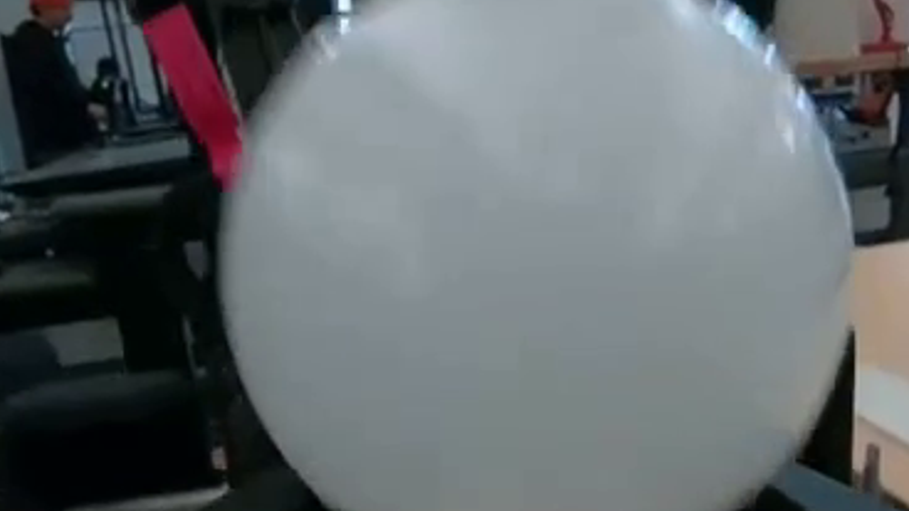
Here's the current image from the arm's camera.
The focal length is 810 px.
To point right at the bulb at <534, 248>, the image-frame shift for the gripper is up.
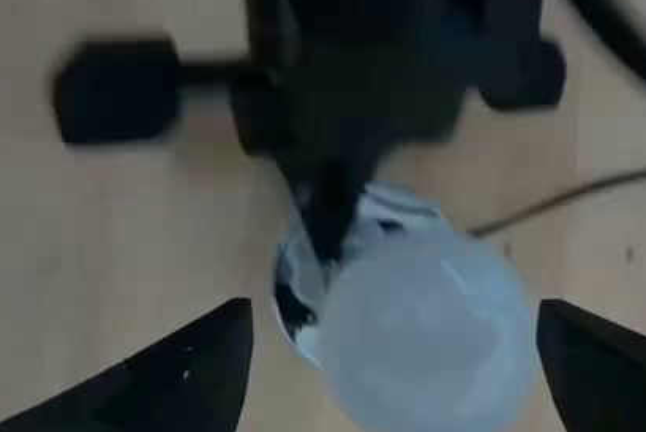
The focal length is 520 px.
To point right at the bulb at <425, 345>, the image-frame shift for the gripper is down.
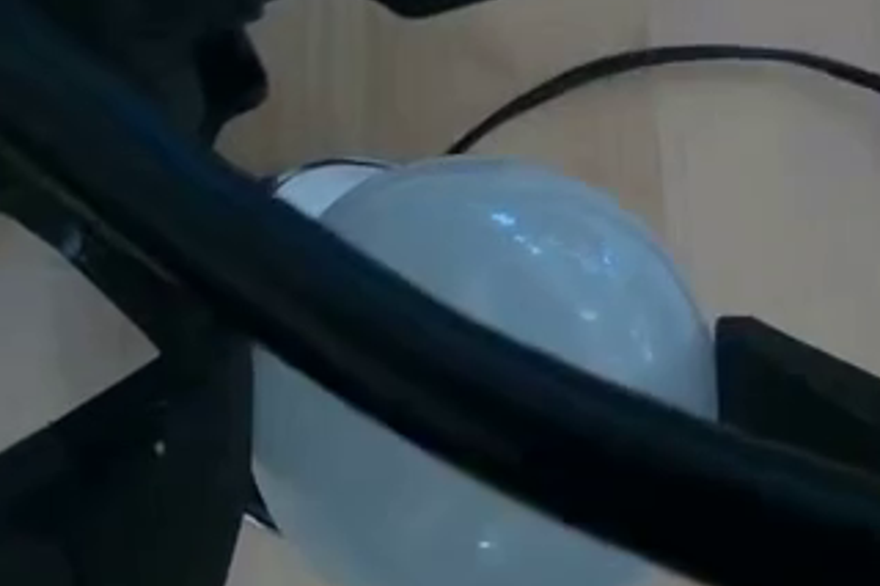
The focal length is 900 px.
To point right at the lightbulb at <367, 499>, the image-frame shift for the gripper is down.
